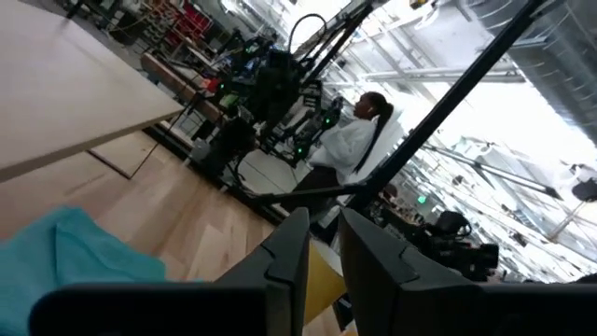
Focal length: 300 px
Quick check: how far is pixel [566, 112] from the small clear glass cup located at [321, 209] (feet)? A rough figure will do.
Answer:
This image doesn't seem to have a small clear glass cup in it.
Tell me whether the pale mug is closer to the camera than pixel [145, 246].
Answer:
The camera can't see the pale mug from here.
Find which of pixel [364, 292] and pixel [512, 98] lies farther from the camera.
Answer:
Given pixel [364, 292] and pixel [512, 98], the farther one from the lens is pixel [512, 98].
